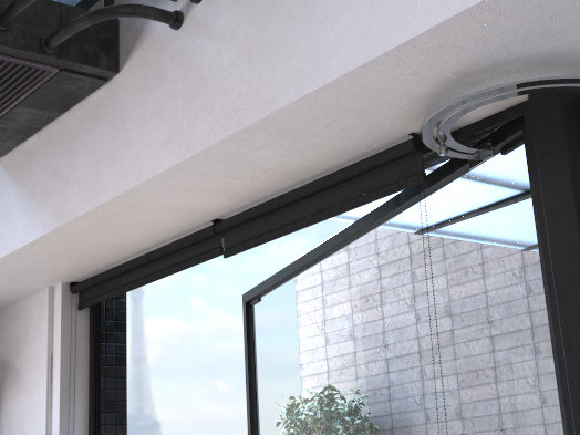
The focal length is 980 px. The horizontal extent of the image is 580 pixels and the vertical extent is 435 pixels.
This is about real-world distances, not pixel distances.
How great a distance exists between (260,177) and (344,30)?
82 cm

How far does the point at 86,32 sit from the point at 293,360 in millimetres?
1646

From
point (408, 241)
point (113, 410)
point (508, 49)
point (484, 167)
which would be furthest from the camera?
point (113, 410)

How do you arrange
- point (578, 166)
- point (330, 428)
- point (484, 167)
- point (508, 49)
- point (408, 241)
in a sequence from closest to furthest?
point (508, 49) < point (578, 166) < point (484, 167) < point (408, 241) < point (330, 428)

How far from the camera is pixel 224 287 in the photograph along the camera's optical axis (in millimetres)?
43582

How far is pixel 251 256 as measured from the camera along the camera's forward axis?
43997 mm

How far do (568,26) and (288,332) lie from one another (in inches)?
92.7

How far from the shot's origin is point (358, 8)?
2.31m

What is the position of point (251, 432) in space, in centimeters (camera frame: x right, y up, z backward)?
(-17, -98, -454)

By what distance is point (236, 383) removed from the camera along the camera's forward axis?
42.5 metres

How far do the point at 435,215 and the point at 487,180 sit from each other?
1.03ft

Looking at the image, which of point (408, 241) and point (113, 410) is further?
point (113, 410)

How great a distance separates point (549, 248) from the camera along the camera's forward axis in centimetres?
240

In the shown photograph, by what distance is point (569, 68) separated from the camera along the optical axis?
235cm

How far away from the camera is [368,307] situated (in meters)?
3.48

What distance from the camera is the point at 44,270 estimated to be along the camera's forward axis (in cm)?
409

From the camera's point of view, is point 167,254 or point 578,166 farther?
point 167,254

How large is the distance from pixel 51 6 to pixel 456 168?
139 centimetres

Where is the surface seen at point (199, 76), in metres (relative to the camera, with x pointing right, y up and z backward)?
(-0.26, 0.41, -2.85)

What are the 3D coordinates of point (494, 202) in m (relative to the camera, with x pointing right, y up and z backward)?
(0.58, 0.04, -2.74)

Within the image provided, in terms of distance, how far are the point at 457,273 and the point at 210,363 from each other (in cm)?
4034

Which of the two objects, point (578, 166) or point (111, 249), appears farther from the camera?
point (111, 249)

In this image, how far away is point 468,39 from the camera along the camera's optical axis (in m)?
2.17
